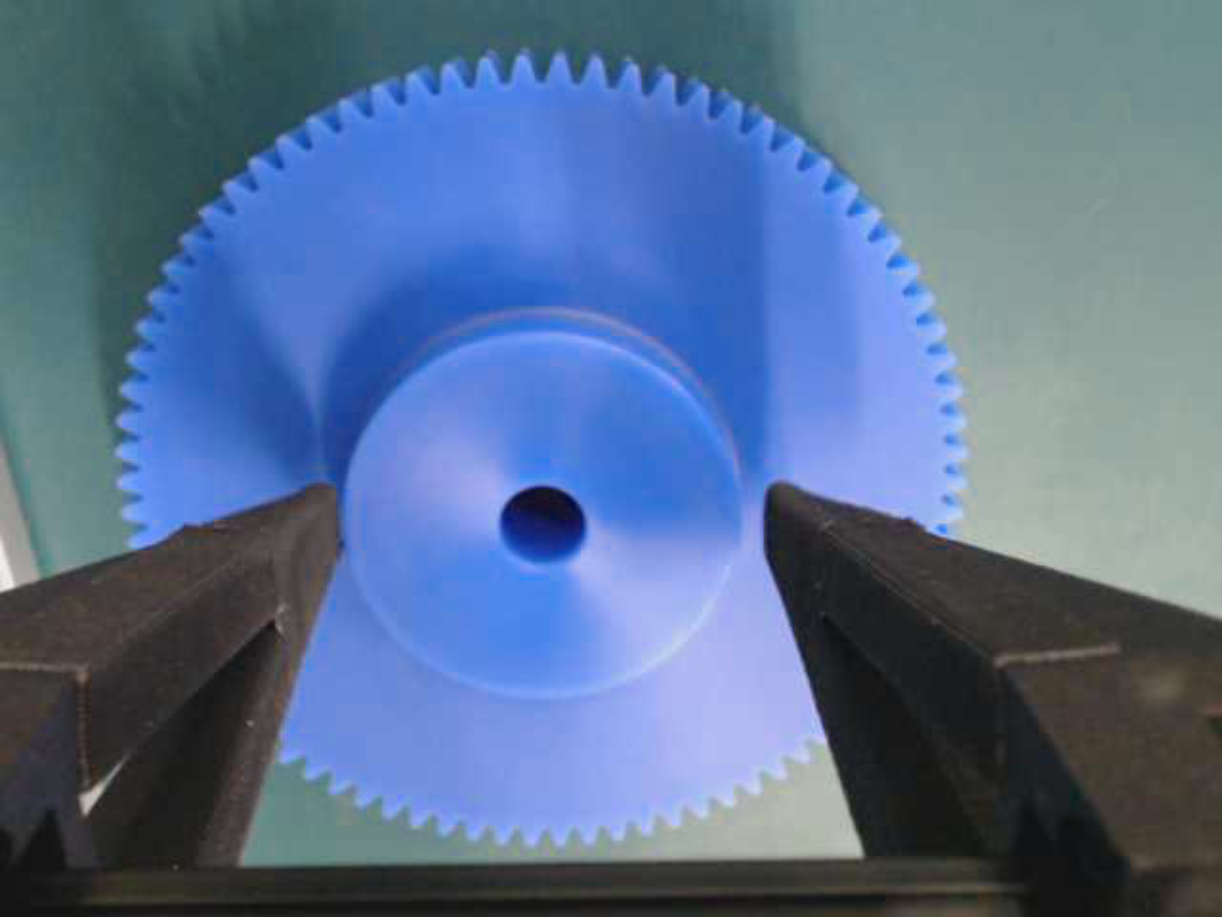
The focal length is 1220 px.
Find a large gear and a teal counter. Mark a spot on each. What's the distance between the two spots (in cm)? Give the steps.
Large gear: at (545, 449), depth ≈ 19.0 cm
Teal counter: at (1070, 247), depth ≈ 20.1 cm
Difference in the image plane ≈ 9.3 cm
Depth difference = 20.1 - 19.0 = 1.1 cm
Straight-line distance = sqrt(difference in the image plane^2 + depth difference^2) = sqrt(9.3^2 + 1.1^2) = 9.4 cm
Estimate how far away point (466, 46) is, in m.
0.19
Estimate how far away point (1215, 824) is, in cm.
8.2
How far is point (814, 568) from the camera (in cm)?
14.2
